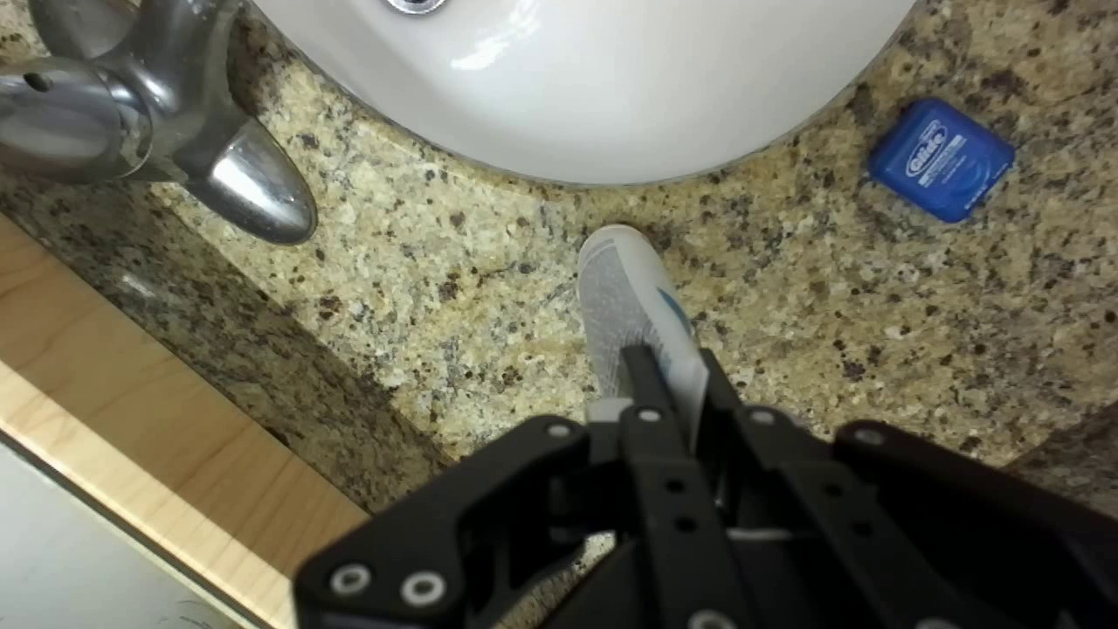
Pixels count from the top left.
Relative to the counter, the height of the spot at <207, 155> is 0.025m.
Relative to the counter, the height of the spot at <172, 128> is 0.050m.
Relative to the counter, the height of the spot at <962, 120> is 0.016m.
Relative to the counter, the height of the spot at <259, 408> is 0.073m.
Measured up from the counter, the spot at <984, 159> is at 0.020m.
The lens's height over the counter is 0.320m.
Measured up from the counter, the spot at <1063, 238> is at 0.000m.
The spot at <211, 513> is 0.134m above the counter.
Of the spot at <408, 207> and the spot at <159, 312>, the spot at <408, 207> is lower.
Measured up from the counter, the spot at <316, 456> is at 0.073m.
